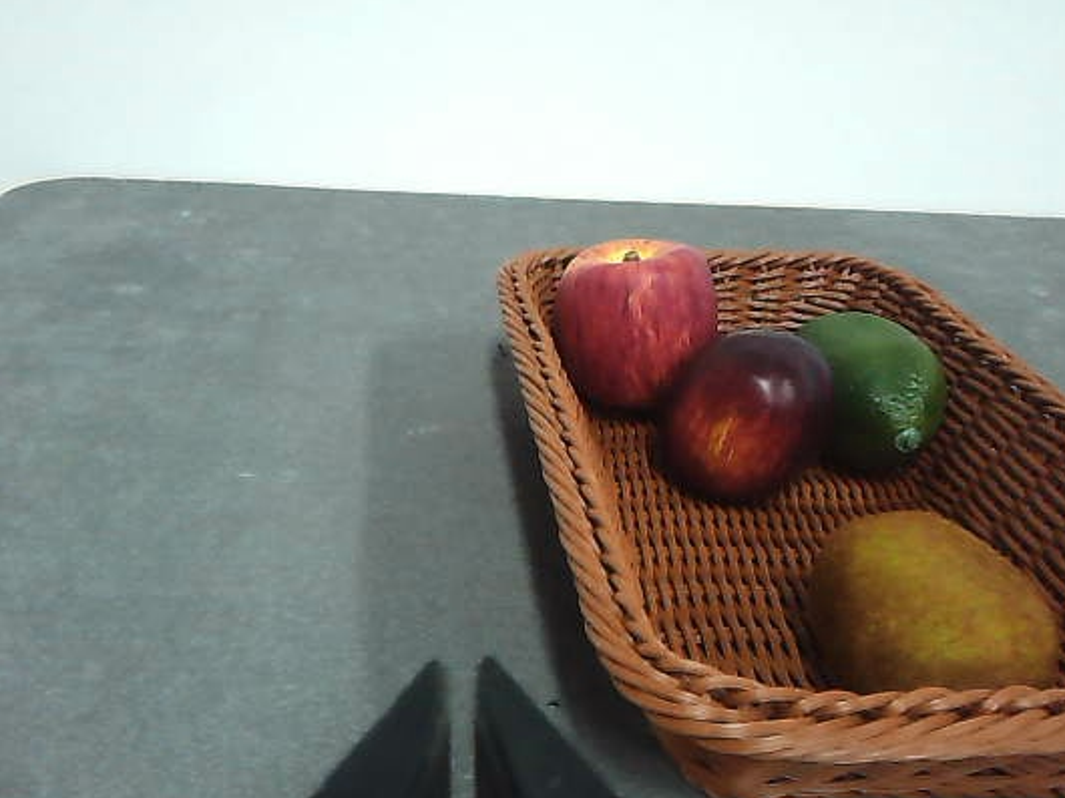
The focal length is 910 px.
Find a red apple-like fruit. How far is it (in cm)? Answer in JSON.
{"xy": [633, 316], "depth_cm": 36.5}
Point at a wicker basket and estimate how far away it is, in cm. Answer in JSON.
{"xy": [692, 585], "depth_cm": 31.0}
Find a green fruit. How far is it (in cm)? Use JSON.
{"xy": [887, 376], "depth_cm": 34.7}
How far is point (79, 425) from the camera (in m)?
0.39
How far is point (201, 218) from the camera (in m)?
0.63
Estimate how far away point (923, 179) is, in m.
0.73
